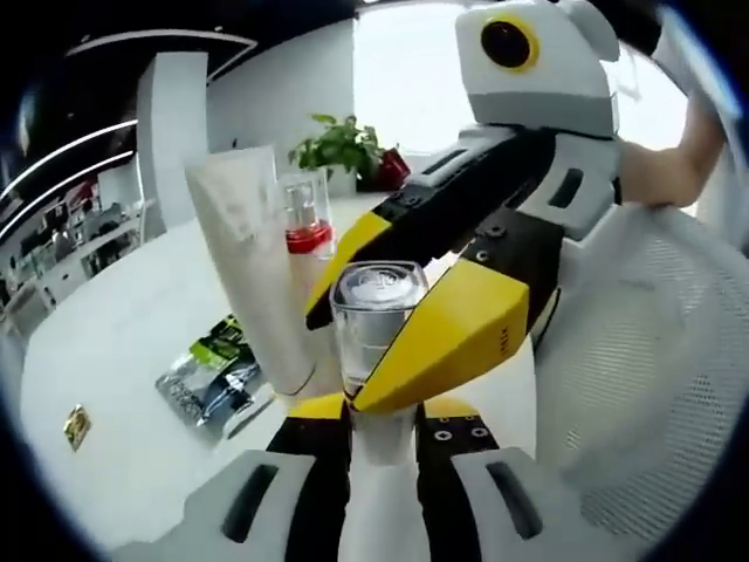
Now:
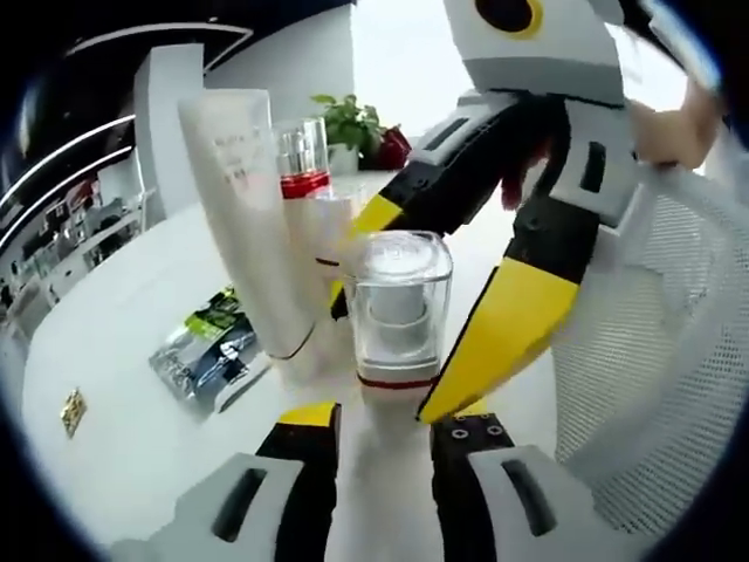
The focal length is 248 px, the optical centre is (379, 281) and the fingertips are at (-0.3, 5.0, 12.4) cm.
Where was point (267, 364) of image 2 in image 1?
[271, 396]
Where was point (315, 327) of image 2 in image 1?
[316, 368]
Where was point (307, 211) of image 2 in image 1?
[310, 262]
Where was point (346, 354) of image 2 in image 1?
[339, 380]
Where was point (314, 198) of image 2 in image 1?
[317, 252]
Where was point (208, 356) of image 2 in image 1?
[215, 386]
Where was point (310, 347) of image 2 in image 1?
[312, 385]
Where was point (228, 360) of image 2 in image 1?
[235, 390]
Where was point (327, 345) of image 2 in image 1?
[326, 382]
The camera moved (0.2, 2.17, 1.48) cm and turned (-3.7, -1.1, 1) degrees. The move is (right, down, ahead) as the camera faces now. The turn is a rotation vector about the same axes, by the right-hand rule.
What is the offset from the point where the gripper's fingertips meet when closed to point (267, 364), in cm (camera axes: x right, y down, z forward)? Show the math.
Same point in image 1: (271, 396)
Lens distortion: too large to triangulate
Depth ≈ 17.7 cm
Right of the camera ≈ -9.0 cm
Down from the camera ≈ 6.7 cm
Offset = (right, down, depth) - fingertips = (-9.0, 6.7, 17.7) - (-0.3, 5.0, 12.4) = (-8.7, 1.7, 5.3) cm
Between the fingers? no
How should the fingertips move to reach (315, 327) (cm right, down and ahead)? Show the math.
Same point in image 1: (316, 368)
Lens distortion: too large to triangulate
Depth ≈ 16.5 cm
Right of the camera ≈ -4.4 cm
Down from the camera ≈ 3.2 cm
Offset = (right, down, depth) - fingertips = (-4.4, 3.2, 16.5) - (-0.3, 5.0, 12.4) = (-4.1, -1.8, 4.1) cm
Between the fingers? no
